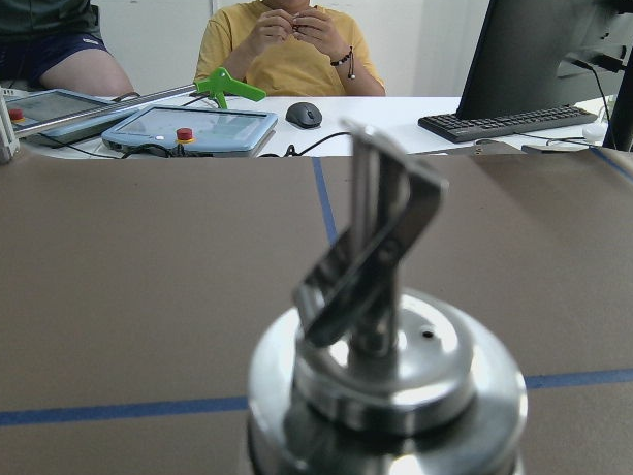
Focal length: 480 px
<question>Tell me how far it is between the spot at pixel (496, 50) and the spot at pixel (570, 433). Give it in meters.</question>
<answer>0.516</answer>
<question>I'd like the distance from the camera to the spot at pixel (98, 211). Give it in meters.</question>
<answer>0.498</answer>
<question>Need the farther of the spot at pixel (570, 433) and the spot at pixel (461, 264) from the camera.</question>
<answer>spot at pixel (461, 264)</answer>
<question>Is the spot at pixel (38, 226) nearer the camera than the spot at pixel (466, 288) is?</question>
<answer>No.</answer>
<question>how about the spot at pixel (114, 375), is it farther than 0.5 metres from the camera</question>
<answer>No.</answer>
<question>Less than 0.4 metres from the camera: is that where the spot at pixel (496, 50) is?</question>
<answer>No.</answer>
